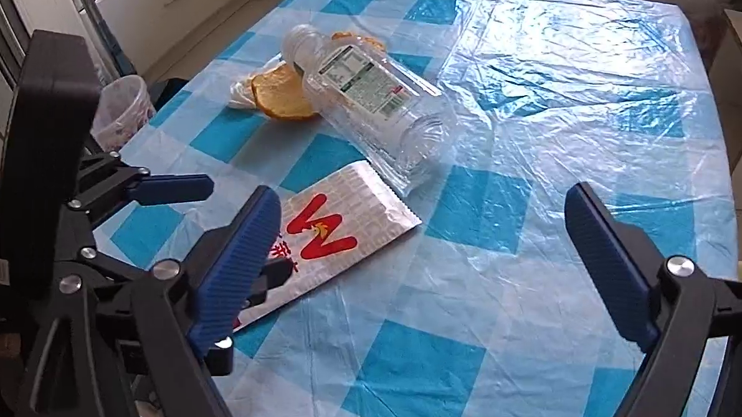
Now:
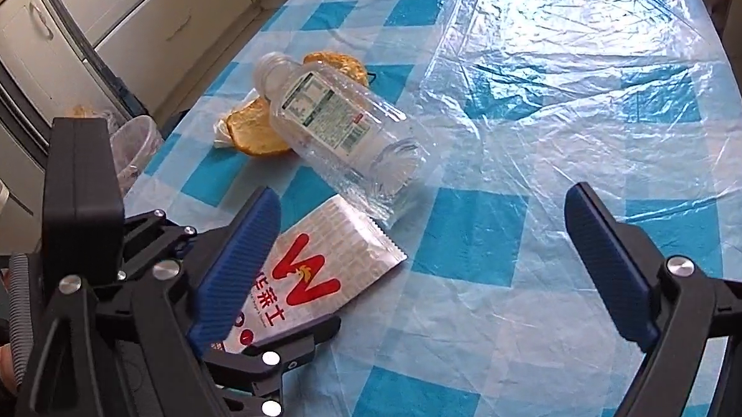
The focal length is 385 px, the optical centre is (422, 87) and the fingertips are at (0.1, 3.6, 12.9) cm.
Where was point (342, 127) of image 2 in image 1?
[381, 96]
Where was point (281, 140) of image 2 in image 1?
[306, 105]
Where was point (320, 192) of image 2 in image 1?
[338, 158]
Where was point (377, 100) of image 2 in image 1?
[412, 77]
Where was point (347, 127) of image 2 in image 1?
[386, 96]
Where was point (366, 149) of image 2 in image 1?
[402, 117]
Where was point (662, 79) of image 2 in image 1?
[653, 99]
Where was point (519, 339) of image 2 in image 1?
[522, 300]
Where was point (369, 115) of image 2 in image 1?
[408, 88]
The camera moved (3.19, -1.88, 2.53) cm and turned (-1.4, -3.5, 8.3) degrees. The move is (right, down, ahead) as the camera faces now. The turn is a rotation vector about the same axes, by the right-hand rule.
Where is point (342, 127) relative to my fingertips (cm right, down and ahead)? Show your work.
Match in image 1: (381, 96)
Lens distortion: small
With the camera's turn undone = (381, 96) rotated by (1.4, 3.5, -8.3) degrees = (406, 91)
Shift in x = 406 - 342 = 64 px
Pixels from centre = 406 - 422 = -16 px
Depth = (focal length * move right - pixels from centre * move ahead) / shift = (385 * 3.19 - (-16) * 2.53) / 64 = (1228.15 - (-40.48)) / 64 = 1268.63 / 64 = 19.8 cm
Right of the camera = (x - centre x) * depth / focal length = (342 - 422) * 19.8 / 385 = -4.1 cm
Down from the camera = (y - centre y) * depth / focal length = (127 - 87) * 19.8 / 385 = 2.1 cm
From the fingertips = (right, down, depth) - fingertips = (-4.1, 2.1, 19.8) - (0.1, 3.6, 12.9) = (-4.2, -1.5, 6.9) cm
Between the fingers? no
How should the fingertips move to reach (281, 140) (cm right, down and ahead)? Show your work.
Match in image 1: (306, 105)
Lens distortion: too large to triangulate
Depth by eye: about 26.5 cm
Right of the camera: about -10.3 cm
Down from the camera: about 3.8 cm
From the fingertips = (right, down, depth) - fingertips = (-10.3, 3.8, 26.5) - (0.1, 3.6, 12.9) = (-10.4, 0.2, 13.6) cm
Between the fingers? no
